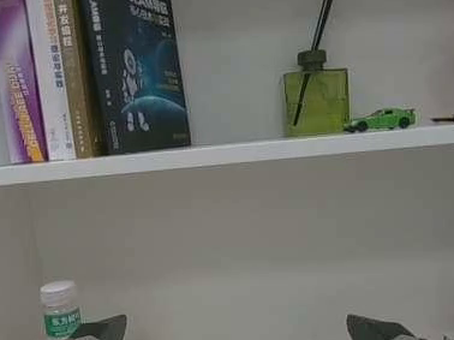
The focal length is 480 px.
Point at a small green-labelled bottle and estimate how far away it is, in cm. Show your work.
Position in the image: (316, 91)
Endpoints: (285, 94), (349, 92)
Apparent span = sqrt((349 - 285)**2 + (94 - 92)**2) = 64 px
Real span ~ 8.8 cm
Distance from the camera = focal length * real span / apparent span = 480 * 8.8 / 64 = 66.0 cm
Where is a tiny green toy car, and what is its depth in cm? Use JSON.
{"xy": [386, 118], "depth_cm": 51.0}
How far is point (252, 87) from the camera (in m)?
0.697
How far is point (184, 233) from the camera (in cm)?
73.4
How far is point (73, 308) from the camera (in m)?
0.542
